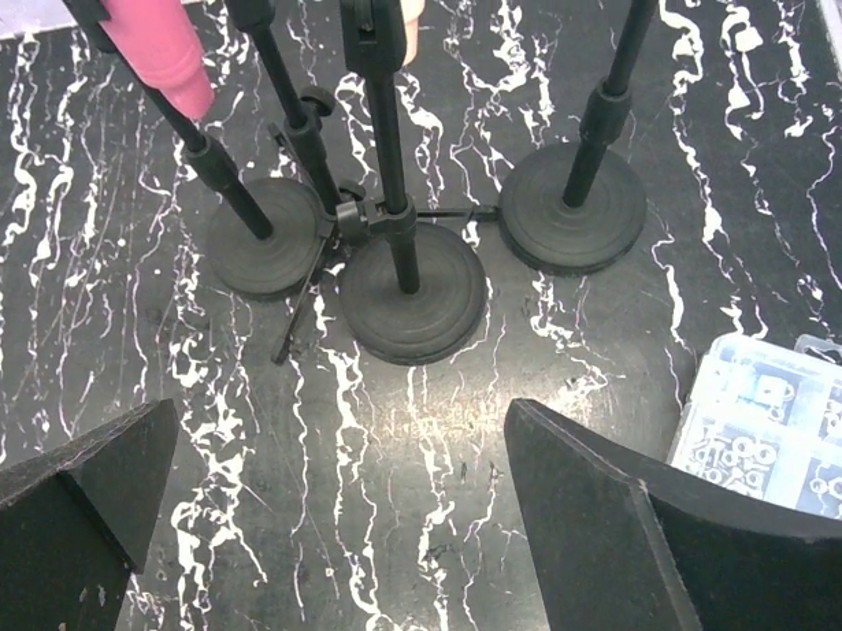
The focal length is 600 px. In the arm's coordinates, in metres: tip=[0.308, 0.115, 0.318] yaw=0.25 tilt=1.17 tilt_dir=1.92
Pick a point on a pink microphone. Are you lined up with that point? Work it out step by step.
Pink microphone: pixel (149, 30)
Where the gripper would land if lowered straight down: (428, 474)
Error right in the picture ≈ -0.080 m
Error up in the picture ≈ 0.156 m
Picture right, in the arm's axes = (cos(yaw), sin(yaw)) = (cos(0.25), sin(0.25)) = (0.969, 0.247)
Picture up, in the arm's axes = (-sin(yaw), cos(yaw)) = (-0.247, 0.969)
Move = error right × picture right + error up × picture up = -0.080 × (0.969, 0.247) + 0.156 × (-0.247, 0.969) = (-0.116, 0.131) m
New position = tip + move = (0.308, 0.115) + (-0.116, 0.131) = (0.192, 0.246) m
Length of the move = √((-0.116)² + 0.131²) = 0.175 m
Lined up (within 0.02 m)? 0.175 ≥ 0.02, so no
